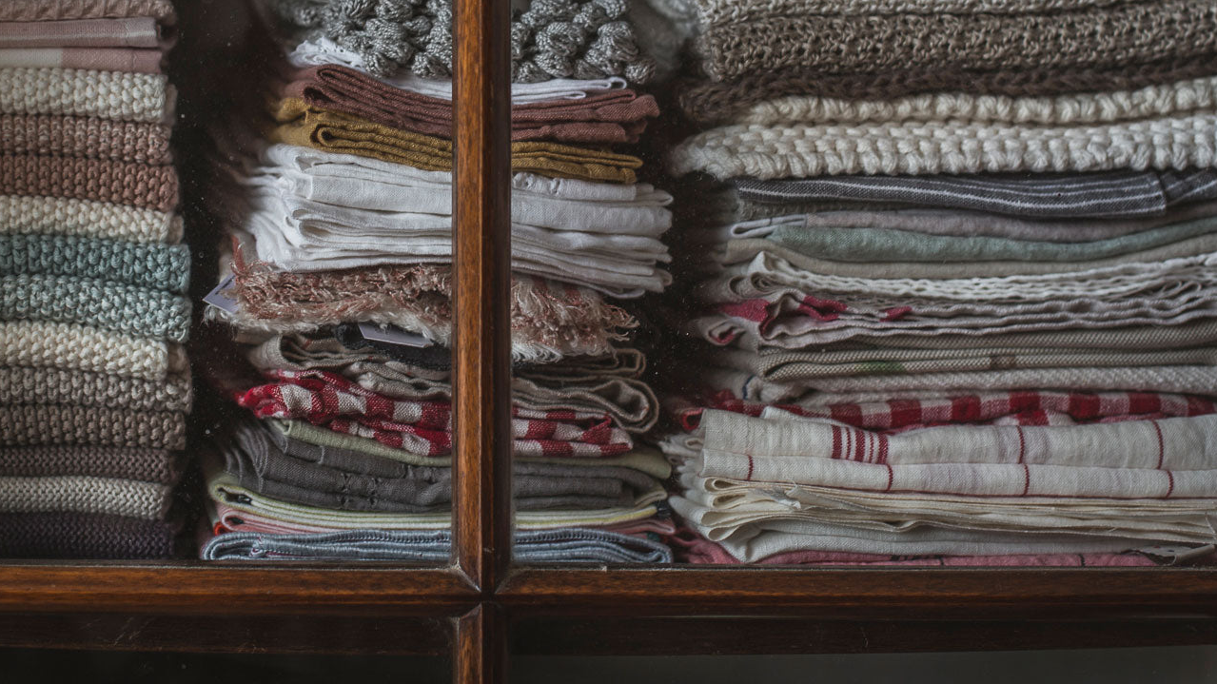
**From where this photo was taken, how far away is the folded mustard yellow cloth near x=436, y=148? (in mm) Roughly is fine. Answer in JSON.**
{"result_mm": 799}

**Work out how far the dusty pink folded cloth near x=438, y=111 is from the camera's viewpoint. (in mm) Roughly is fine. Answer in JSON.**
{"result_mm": 799}

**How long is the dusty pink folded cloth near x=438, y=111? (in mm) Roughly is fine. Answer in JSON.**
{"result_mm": 180}

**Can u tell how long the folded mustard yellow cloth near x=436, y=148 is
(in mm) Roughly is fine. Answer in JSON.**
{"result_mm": 174}

